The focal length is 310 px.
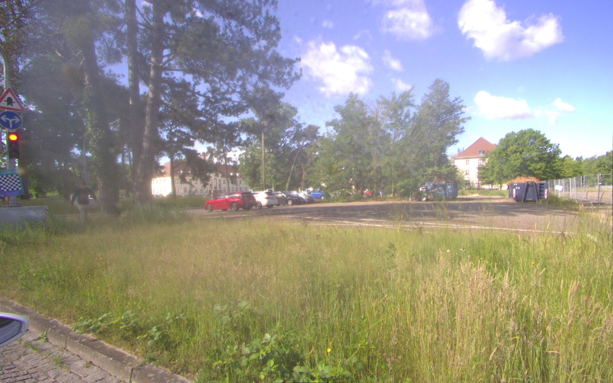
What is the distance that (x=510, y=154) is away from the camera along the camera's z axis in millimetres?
71184

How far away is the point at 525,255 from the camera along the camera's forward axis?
4.68 m

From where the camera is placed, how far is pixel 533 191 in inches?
1011

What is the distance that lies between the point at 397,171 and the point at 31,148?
32.1 metres

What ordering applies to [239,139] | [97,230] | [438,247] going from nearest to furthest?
1. [438,247]
2. [97,230]
3. [239,139]

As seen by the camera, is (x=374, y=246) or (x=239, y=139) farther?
(x=239, y=139)

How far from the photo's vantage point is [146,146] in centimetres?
1370

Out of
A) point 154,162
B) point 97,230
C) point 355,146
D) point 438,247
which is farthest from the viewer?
point 355,146

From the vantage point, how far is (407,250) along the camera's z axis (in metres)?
4.85

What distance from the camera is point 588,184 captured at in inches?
946

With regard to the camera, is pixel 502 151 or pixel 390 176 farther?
pixel 502 151

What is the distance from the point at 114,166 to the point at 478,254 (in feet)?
46.5

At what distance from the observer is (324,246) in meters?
5.78

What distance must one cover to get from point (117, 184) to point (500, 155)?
7345 cm

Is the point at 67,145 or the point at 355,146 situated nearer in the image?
the point at 355,146

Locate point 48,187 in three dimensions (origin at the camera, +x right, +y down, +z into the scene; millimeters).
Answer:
(-30797, -1108, 37354)

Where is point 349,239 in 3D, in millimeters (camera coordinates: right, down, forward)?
(813, 781, 6012)

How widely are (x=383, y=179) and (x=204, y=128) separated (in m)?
19.8

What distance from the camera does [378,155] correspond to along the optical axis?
95.5 feet

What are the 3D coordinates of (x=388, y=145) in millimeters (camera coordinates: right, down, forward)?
(7245, -4451, 27762)

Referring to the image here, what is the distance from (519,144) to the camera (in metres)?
66.4

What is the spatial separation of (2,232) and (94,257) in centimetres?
411

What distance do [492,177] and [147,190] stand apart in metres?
72.7
